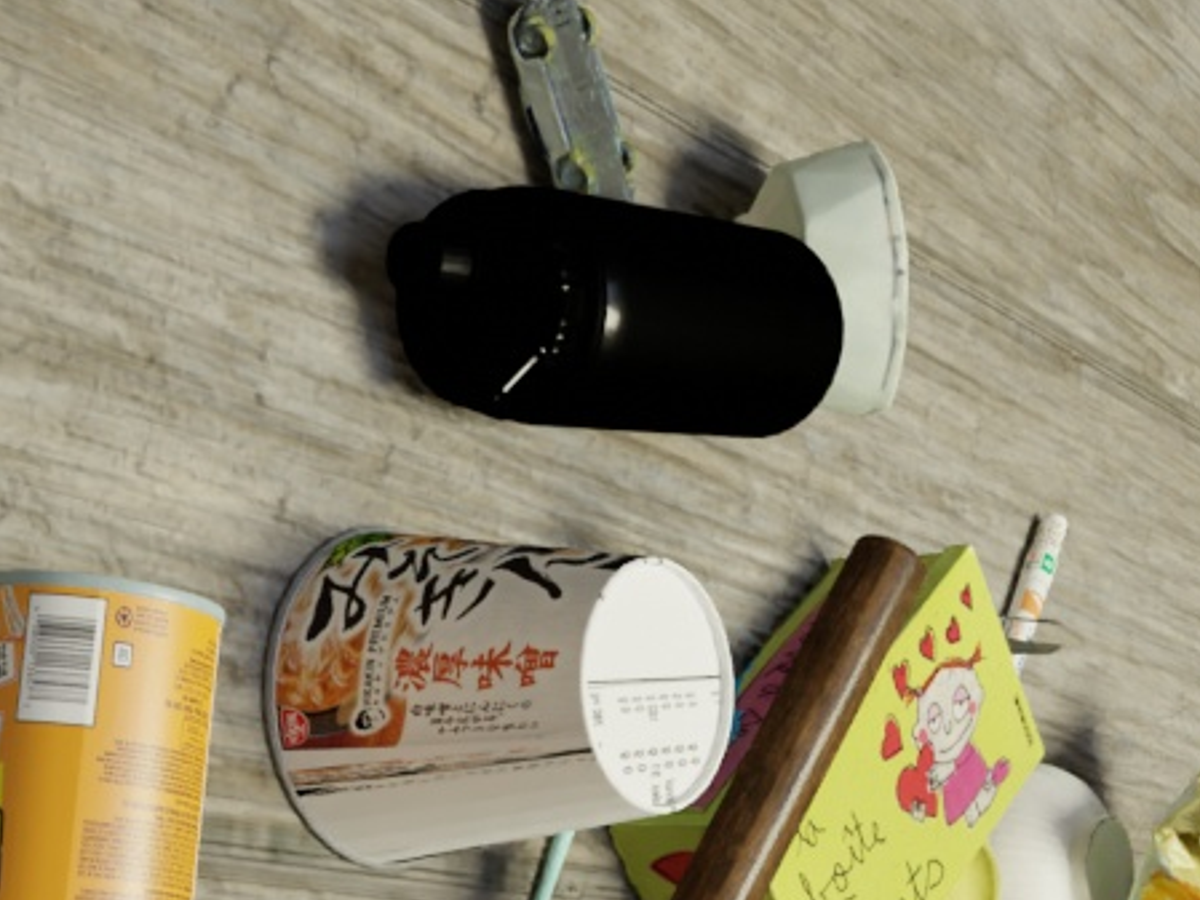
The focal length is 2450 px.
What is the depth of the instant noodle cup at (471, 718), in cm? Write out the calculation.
Opposite edges: (264, 697), (734, 697)
True size across the view ~ 16.3 cm
Size in pixels = 734 - 264 = 470 px
Depth = focal length * true size / size in pixels = 2450 * 16.3 / 470 = 85.0 cm
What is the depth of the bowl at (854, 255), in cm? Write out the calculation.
Opposite edges: (775, 164), (889, 405)
True size across the view ~ 11.4 cm
Size in pixels = sqrt((889 - 775)**2 + (405 - 164)**2) = 267 px
Depth = focal length * true size / size in pixels = 2450 * 11.4 / 267 = 104.6 cm
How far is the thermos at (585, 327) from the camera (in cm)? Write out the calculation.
Opposite edges: (392, 293), (844, 330)
True size across the view ~ 17.1 cm
Size in pixels = sqrt((844 - 392)**2 + (330 - 293)**2) = 454 px
Depth = focal length * true size / size in pixels = 2450 * 17.1 / 454 = 92.3 cm
